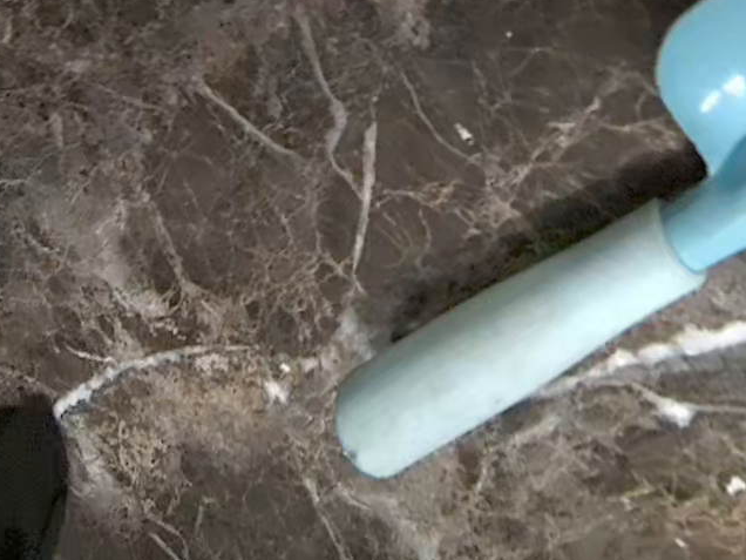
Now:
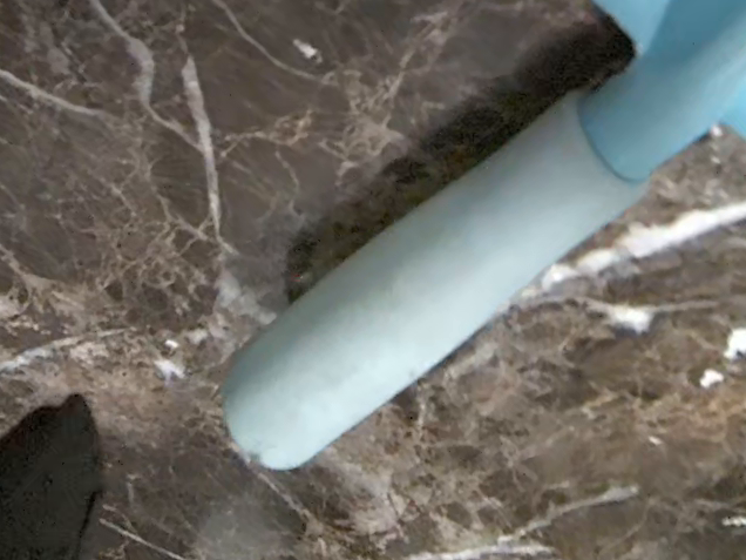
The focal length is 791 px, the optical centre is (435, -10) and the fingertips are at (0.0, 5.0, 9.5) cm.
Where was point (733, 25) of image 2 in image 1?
out of view
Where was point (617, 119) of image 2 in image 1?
[689, 221]
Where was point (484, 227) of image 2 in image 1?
[578, 285]
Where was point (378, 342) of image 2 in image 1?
[477, 366]
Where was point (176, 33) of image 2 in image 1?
[370, 102]
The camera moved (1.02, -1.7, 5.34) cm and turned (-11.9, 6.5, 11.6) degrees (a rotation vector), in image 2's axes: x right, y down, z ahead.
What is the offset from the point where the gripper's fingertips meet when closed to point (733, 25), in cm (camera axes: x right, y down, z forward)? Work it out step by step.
Match in image 1: out of view, so can't triangulate
Estimated depth ≈ 10.4 cm
Right of the camera = (x - centre x) × depth / focal length = (733 - 435) × 10.4 / 791 = 3.9 cm
Down from the camera = (y - centre y) × depth / focal length = (25 - (-10)) × 10.4 / 791 = 0.5 cm
Offset = (right, down, depth) - fingertips = (3.9, 0.5, 10.4) - (0.0, 5.0, 9.5) = (3.9, -4.5, 0.9) cm
If I closed now, would that point be between the fingertips? no
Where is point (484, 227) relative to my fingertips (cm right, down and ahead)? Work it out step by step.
Match in image 1: (578, 285)
Lens distortion: small
With the camera's turn undone = (578, 285) rotated by (11.9, -6.5, -11.6) degrees = (519, 83)
Shift in y = 83 - 227 = -144 px
Pixels from centre = 83 - (-10) = 93 px
Depth = (focal length × move down - pixels from centre × move ahead) / shift = (791 × (-1.7) - 93 × 5.34) / (-144) = (-1344.7 - 496.62) / (-144) = -1841.32 / (-144) = 12.8 cm
Right of the camera ≈ 0.8 cm
Down from the camera ≈ 3.6 cm
Offset = (right, down, depth) - fingertips = (0.8, 3.6, 12.8) - (0.0, 5.0, 9.5) = (0.8, -1.4, 3.3) cm
If I closed now, would that point be between the fingertips? no
